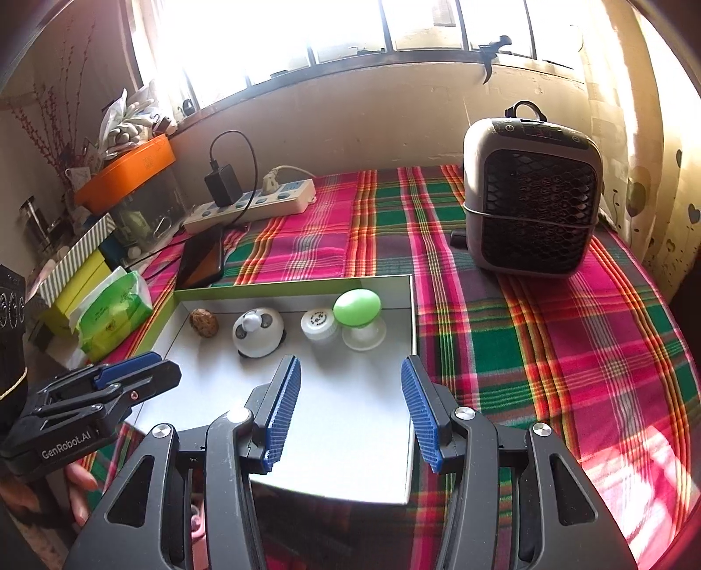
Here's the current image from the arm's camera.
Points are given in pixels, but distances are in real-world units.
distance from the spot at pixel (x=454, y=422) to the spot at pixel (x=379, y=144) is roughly 485 mm
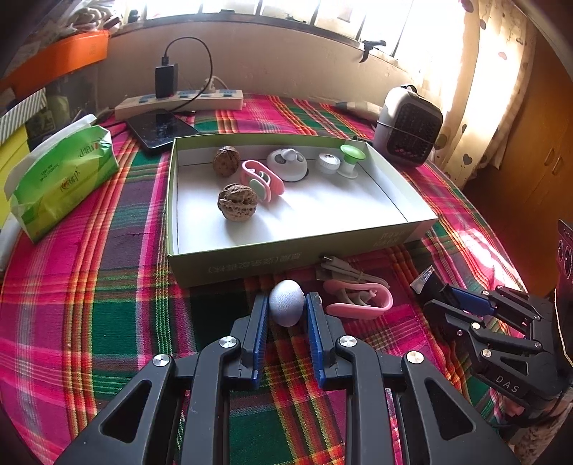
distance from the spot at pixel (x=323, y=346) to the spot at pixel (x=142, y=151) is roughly 282 mm
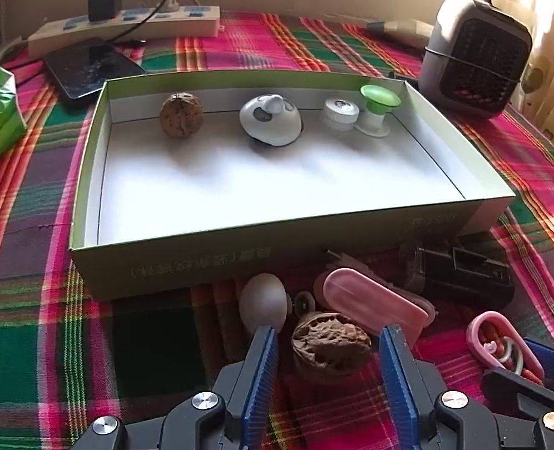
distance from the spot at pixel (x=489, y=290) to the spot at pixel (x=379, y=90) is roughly 172 mm
